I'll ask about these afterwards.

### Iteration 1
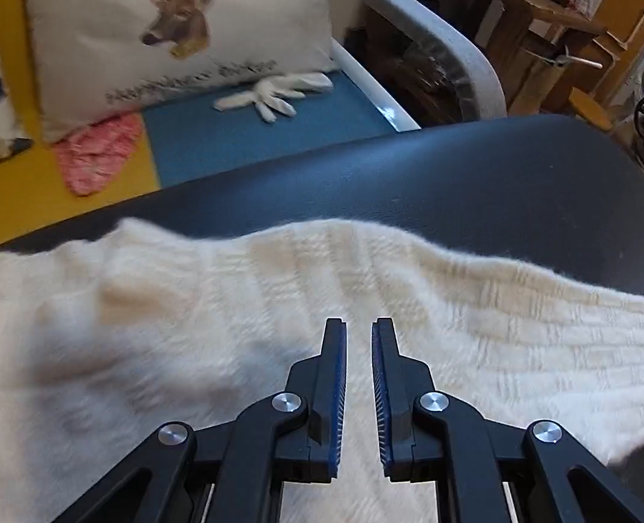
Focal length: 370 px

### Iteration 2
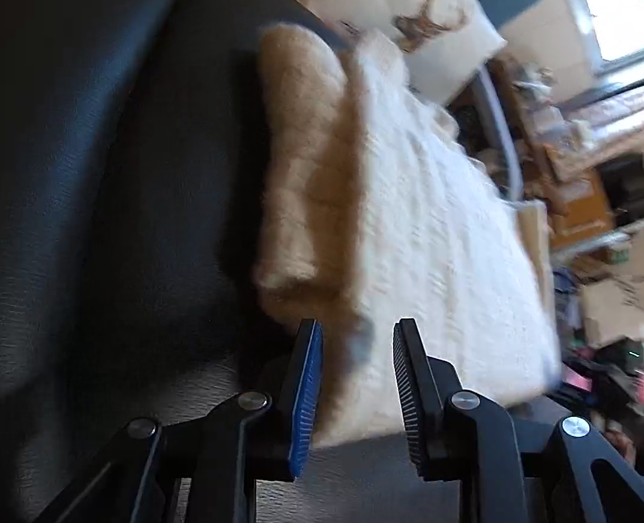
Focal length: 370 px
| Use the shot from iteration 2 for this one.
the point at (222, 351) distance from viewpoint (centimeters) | 14 |
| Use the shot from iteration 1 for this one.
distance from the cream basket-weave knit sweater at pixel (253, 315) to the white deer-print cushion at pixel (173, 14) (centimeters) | 46 |
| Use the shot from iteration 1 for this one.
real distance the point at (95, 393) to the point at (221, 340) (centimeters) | 7 |
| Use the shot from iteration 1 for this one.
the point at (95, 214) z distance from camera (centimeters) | 21 |
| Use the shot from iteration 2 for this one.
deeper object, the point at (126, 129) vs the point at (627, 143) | point at (627, 143) |
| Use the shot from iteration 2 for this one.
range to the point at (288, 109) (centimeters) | 15 |
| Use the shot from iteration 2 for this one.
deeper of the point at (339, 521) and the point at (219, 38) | point at (219, 38) |
